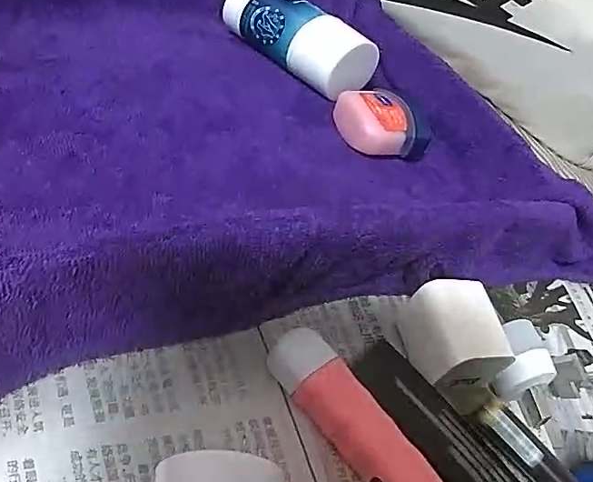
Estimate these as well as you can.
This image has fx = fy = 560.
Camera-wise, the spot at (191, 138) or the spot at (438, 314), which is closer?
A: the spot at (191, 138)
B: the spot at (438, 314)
B

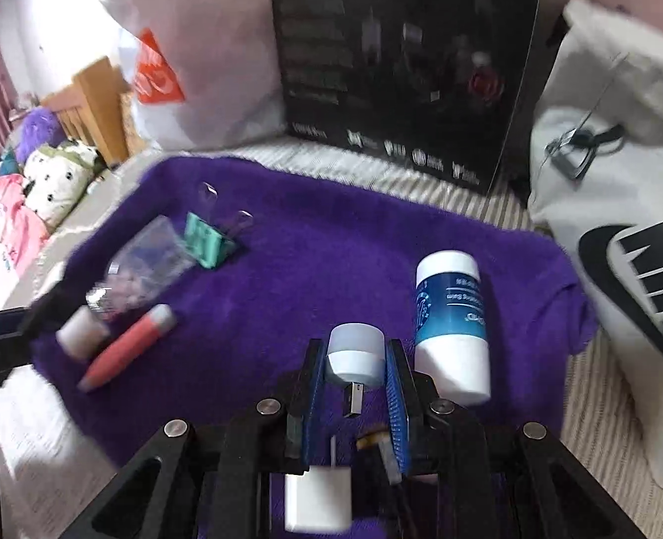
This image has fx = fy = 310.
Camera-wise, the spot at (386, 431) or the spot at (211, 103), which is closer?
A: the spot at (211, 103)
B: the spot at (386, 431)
B

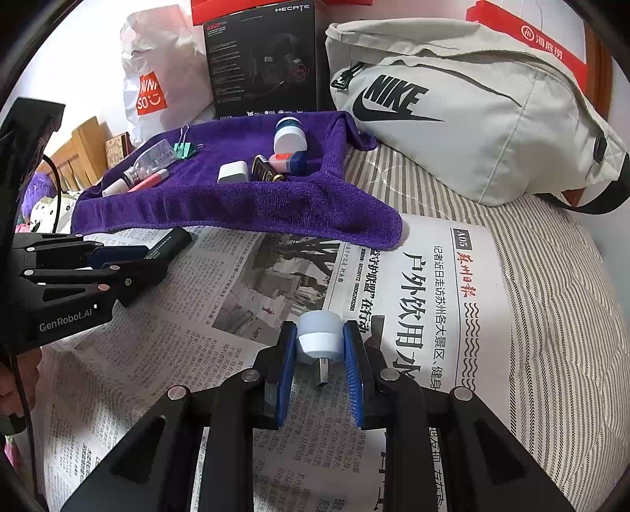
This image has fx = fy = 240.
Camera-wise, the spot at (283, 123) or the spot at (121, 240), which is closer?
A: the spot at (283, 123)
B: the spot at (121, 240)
B

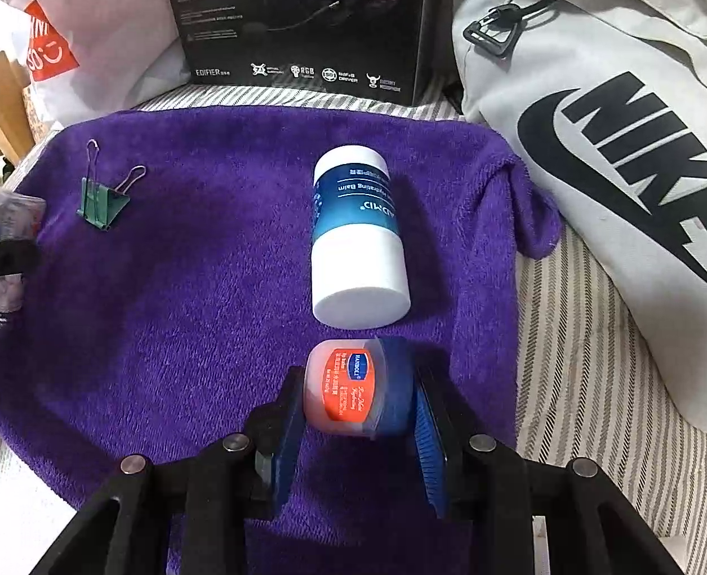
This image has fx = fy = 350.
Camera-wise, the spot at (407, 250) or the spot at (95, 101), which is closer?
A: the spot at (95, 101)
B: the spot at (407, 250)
B

